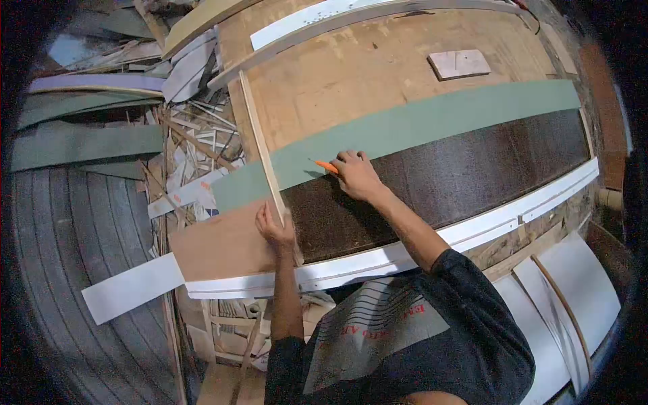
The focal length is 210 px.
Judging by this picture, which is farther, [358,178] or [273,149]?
[273,149]

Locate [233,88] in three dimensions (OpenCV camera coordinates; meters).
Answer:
(-0.296, -0.392, 0.576)

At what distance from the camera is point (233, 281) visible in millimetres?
627

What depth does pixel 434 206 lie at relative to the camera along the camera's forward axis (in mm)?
484

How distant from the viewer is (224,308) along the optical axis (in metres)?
1.609

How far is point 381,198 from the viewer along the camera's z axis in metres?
0.400

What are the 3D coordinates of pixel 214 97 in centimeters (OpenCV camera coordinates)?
(-89.2, -88.7, 139.8)

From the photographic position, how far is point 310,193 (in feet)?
1.844

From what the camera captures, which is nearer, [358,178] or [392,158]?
[358,178]

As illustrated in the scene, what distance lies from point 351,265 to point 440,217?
0.270m

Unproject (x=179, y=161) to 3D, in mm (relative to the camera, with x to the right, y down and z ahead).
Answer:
(-1303, -391, 1549)

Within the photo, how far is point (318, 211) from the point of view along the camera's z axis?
1.849ft

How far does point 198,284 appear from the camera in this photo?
0.654 m

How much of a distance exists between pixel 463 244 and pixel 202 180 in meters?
1.754

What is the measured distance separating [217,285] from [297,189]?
0.455m

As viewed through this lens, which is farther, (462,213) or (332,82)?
(332,82)

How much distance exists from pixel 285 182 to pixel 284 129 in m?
0.156

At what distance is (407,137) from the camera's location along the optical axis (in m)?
0.497

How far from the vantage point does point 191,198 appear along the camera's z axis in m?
1.560

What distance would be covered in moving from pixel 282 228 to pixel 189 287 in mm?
558

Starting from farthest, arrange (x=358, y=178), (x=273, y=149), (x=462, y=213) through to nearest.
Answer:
1. (x=273, y=149)
2. (x=462, y=213)
3. (x=358, y=178)

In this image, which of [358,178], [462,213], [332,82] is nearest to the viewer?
[358,178]

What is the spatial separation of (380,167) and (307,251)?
12.02 inches
